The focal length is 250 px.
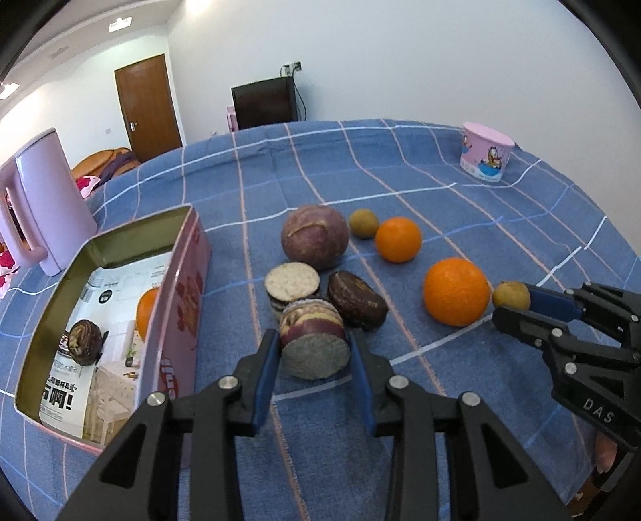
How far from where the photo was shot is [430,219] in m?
0.228

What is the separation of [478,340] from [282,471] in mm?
138

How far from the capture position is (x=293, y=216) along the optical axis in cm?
16.6

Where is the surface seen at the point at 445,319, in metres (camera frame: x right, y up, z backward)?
(0.079, -0.027, -0.131)

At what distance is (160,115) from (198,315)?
4390 mm

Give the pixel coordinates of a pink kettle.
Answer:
(44,209)

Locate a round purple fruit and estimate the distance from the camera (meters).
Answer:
(315,237), 0.157 meters

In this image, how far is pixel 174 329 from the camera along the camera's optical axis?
11.8cm

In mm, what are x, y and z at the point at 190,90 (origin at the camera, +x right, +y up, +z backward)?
(-1706, 2540, -2352)

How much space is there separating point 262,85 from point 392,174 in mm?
1607

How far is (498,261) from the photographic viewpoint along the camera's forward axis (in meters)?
0.176

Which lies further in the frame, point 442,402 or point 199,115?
point 199,115

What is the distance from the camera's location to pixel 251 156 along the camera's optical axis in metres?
0.330

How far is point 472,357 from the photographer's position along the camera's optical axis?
0.398 feet

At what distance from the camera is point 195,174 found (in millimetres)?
321

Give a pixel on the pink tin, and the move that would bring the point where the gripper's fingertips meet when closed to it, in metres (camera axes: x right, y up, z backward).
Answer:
[176, 305], offset (-0.080, 0.016, 0.002)

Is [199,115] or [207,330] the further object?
[199,115]

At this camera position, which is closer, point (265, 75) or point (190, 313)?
point (190, 313)

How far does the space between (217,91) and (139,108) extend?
1.832m

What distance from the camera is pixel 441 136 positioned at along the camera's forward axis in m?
0.367

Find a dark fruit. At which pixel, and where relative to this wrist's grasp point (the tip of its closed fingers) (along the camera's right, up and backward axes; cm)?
(357, 299), offset (2.4, 2.1, 0.1)
